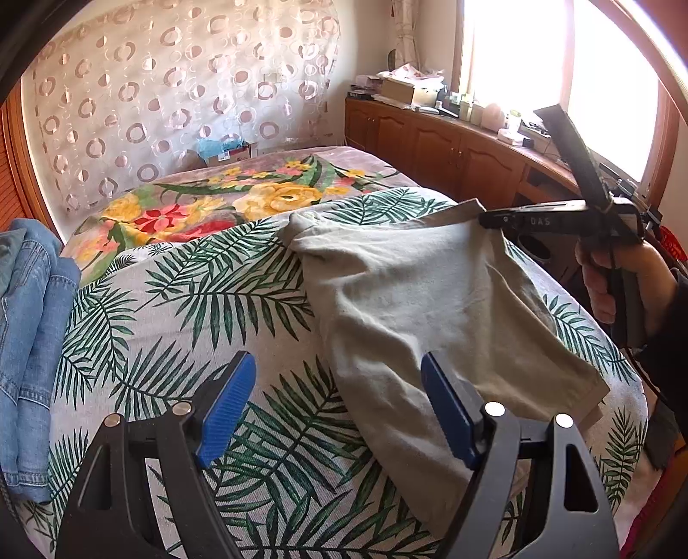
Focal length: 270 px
> Check whether pixel (172,207) lies at a greater depth than the beige pants at pixel (412,301). Yes or no?
Yes
> Check whether the palm-leaf cloth at pixel (180,301) lies at a greater depth than pixel (210,147). Yes or no?
No
> Check whether the wooden cabinet at pixel (452,150) lies at a greater depth than pixel (231,120). Yes or no?
No
> Check whether pixel (389,303) lies at a greater depth than pixel (446,99). Yes or no?
No
> Camera distance of pixel (432,254)? Answer in a sentence.
The scene depth at pixel (432,254) is 0.22 m.
